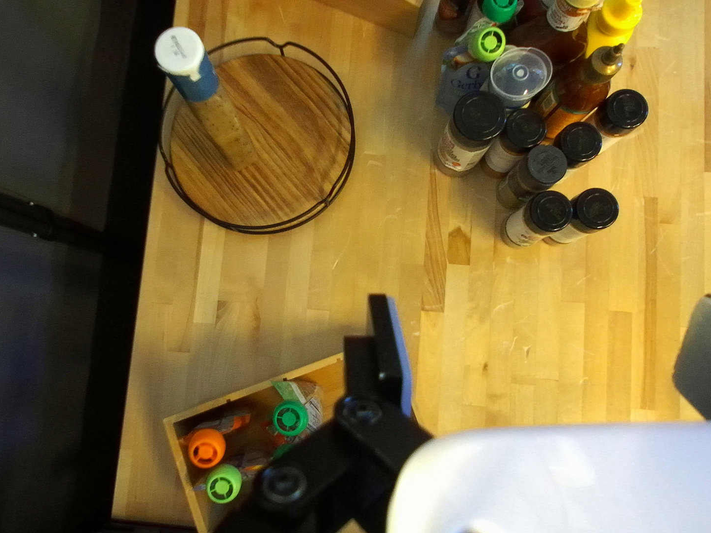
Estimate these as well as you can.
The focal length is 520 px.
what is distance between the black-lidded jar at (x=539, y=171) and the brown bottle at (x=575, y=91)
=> About 10 centimeters.
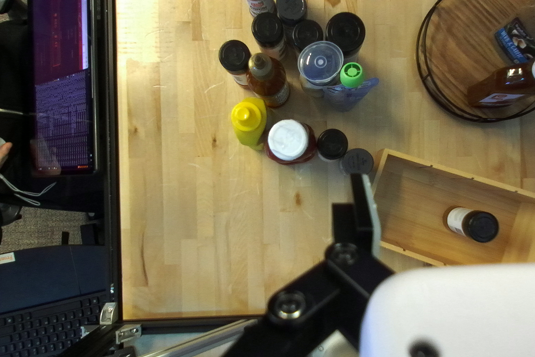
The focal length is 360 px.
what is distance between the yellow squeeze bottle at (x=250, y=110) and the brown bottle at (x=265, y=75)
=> About 5 centimeters.
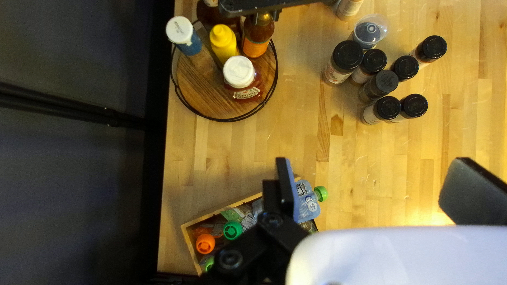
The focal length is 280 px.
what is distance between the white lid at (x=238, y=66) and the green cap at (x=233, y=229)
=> About 28 centimeters.
